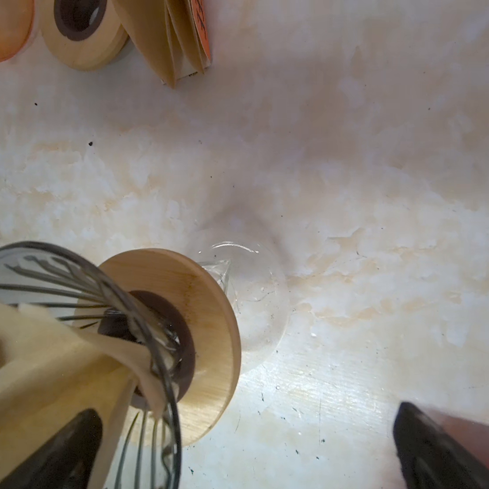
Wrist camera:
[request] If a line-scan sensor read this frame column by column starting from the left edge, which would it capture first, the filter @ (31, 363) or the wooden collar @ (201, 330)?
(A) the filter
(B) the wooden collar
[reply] A
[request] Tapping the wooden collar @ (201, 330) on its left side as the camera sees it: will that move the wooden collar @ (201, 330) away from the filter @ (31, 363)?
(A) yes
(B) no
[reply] A
